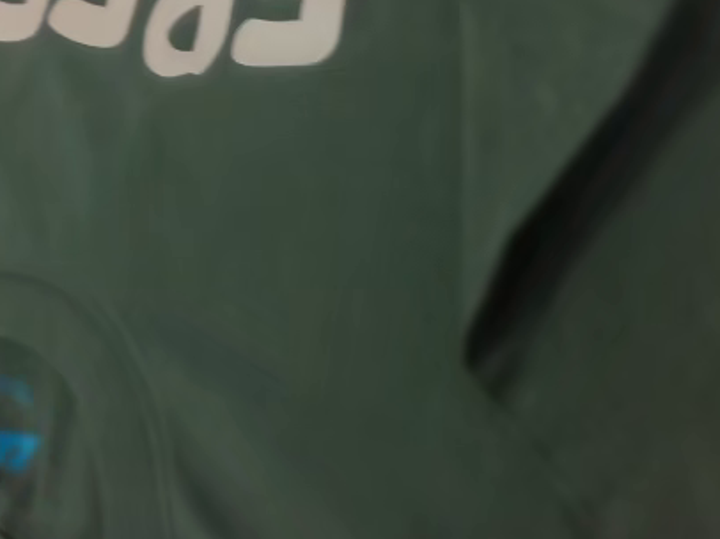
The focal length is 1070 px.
[request] Which one is farther, camera-wise: the surface at (x=217, y=376) or the surface at (x=579, y=183)? Answer in a sentence.
[reply] From the camera's viewpoint, the farther of the surface at (x=217, y=376) and the surface at (x=579, y=183) is the surface at (x=217, y=376).
[request] Which one is farther, camera-wise: the surface at (x=36, y=257) or the surface at (x=440, y=442)? Answer in a sentence.
[reply] From the camera's viewpoint, the farther of the surface at (x=36, y=257) and the surface at (x=440, y=442) is the surface at (x=36, y=257).
[request] Which one is farther, camera-wise: the surface at (x=270, y=343) or the surface at (x=495, y=364)? Answer in a sentence.
[reply] From the camera's viewpoint, the farther of the surface at (x=270, y=343) and the surface at (x=495, y=364) is the surface at (x=270, y=343).
[request] From this vantage point, how far off is the surface at (x=78, y=389) (inches)? Answer in a sentence.
[reply] The surface at (x=78, y=389) appears at a camera distance of 11.6in.
[request] Using depth, how far is the surface at (x=217, y=376) from the surface at (x=579, y=183) (inches)? Answer in a sentence.
[reply] The straight-line distance between the surface at (x=217, y=376) and the surface at (x=579, y=183) is 4.1in.
[request] What is the distance between the surface at (x=495, y=364) and the surface at (x=36, y=257), measured point to point (inches)? Answer in a sentence.
[reply] Between the surface at (x=495, y=364) and the surface at (x=36, y=257), the distance is 6.1in.
